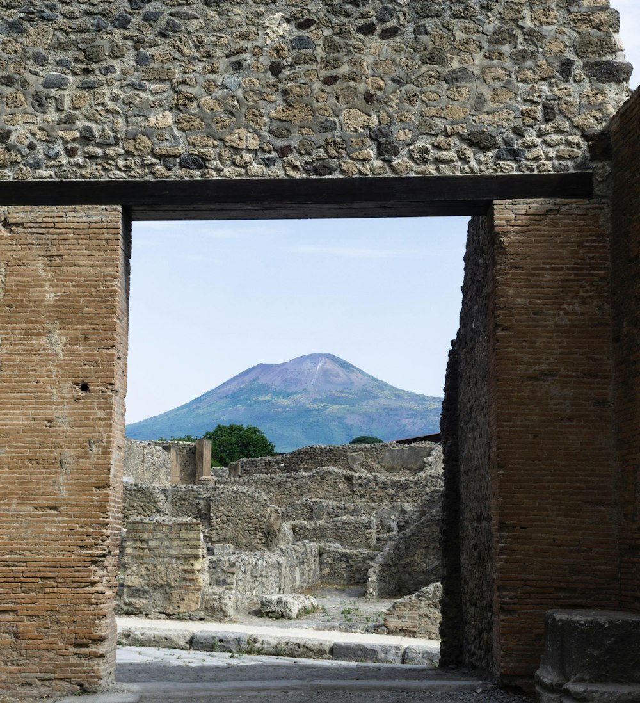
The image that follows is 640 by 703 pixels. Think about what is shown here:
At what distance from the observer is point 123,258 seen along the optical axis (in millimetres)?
6902

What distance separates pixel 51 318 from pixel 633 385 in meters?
4.19

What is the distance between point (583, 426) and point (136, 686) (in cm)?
375

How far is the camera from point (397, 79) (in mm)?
6934

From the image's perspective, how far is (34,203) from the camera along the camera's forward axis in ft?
22.3

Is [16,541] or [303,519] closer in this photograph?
[16,541]

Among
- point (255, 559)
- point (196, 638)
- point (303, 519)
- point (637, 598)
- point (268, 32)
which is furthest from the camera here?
point (303, 519)

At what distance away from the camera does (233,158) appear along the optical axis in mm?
6875

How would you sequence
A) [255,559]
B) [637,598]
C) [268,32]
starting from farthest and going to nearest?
[255,559] → [268,32] → [637,598]

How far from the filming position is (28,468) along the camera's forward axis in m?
6.43

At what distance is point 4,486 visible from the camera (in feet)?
21.0

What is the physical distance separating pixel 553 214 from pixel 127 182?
3.21 meters

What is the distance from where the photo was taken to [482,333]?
757 centimetres

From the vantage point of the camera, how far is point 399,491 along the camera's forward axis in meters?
27.7

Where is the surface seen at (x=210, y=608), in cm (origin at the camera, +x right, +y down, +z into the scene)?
(-159, 372, 1303)

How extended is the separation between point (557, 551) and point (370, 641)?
5110 mm

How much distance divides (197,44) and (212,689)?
15.9ft

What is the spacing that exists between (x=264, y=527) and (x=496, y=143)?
1713cm

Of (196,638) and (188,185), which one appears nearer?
(188,185)

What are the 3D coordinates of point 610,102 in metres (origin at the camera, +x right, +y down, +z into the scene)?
(2.21, -1.90, 6.86)

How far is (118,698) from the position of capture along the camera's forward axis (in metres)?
6.00

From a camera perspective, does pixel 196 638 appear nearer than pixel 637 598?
No

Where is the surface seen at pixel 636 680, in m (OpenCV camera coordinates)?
(1.87, 1.94, 5.31)
